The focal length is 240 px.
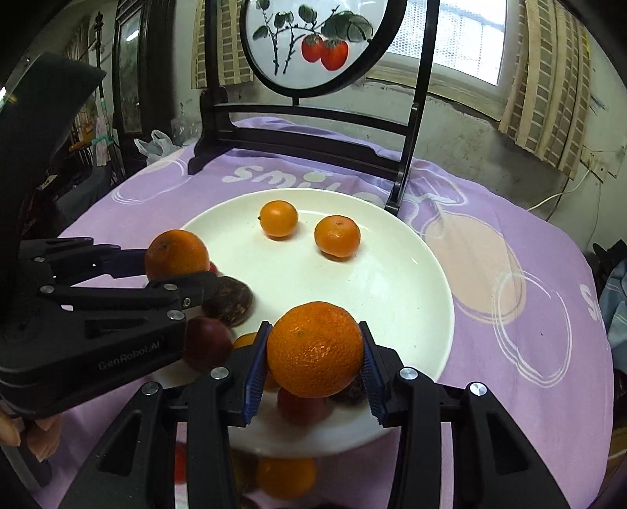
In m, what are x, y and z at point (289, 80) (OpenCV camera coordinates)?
(-0.037, -0.269, 0.269)

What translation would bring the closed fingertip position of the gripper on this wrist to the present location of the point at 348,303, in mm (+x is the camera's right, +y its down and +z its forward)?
(28, -6, 72)

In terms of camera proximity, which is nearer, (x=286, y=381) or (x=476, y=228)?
(x=286, y=381)

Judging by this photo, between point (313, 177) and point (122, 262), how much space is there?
0.917ft

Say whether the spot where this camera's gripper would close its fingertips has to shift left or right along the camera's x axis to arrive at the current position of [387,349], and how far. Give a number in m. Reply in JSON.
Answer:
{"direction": "right", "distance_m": 0.028}

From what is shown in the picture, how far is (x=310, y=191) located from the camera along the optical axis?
264mm

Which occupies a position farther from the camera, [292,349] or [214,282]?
[214,282]

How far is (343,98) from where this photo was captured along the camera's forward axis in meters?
0.77

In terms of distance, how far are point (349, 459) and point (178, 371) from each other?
13.0cm

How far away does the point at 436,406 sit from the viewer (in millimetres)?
56

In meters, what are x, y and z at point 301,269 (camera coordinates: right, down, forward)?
(-0.013, 0.002, 0.224)

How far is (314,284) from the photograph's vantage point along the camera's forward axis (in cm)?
21.3

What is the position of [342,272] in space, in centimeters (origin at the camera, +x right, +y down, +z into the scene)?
(2.6, 0.5, 22.2)

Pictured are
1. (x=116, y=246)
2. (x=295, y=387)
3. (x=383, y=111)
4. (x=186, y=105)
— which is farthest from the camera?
(x=186, y=105)

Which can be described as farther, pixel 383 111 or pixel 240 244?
pixel 383 111

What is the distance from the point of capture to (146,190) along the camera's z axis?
1.027ft

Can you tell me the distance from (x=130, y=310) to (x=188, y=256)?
2.44 inches

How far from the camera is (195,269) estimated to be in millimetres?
135

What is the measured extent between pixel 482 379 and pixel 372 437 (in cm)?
12.1

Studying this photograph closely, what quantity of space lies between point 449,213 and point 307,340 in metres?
0.29

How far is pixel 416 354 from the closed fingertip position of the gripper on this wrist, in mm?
85

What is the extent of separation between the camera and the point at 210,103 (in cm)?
32.4

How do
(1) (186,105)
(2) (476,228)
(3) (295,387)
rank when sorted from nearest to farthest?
(3) (295,387) → (2) (476,228) → (1) (186,105)

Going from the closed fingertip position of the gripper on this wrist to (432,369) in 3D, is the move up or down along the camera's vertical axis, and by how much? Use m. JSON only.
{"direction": "down", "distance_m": 0.031}

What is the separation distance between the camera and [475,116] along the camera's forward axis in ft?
1.92

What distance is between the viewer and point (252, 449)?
98mm

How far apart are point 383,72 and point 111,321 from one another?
0.97 metres
